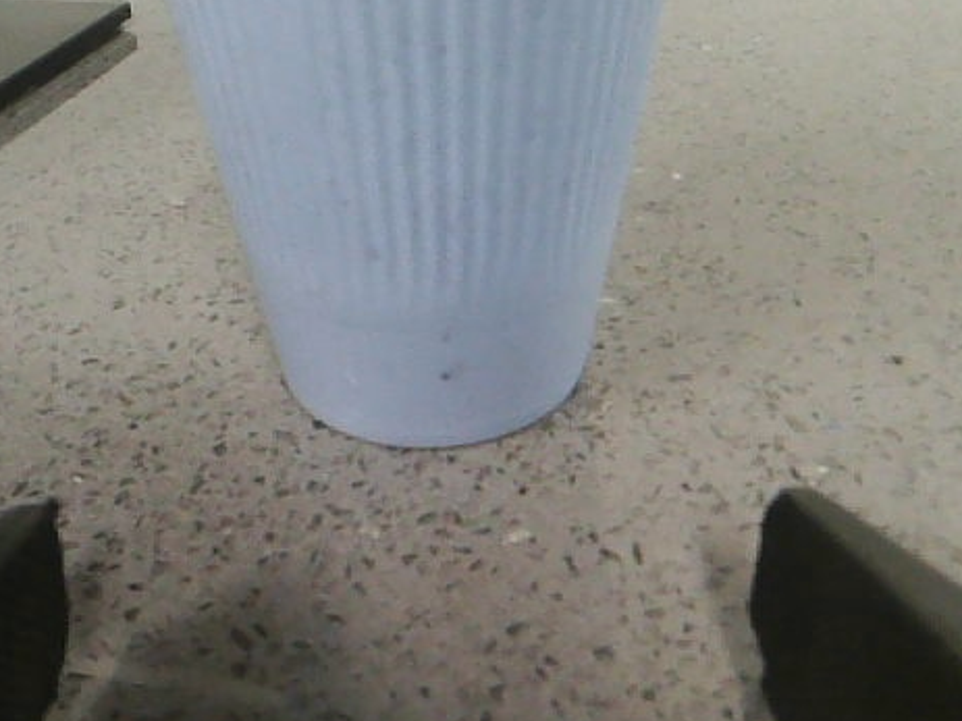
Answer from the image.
**Say whether I should move up or down, in my camera's view, to point at the light blue ribbed cup at pixel [416, 3].**
up

**how much further does the gripper need to advance to be level with the light blue ribbed cup at pixel [416, 3]**
roughly 0.7 inches

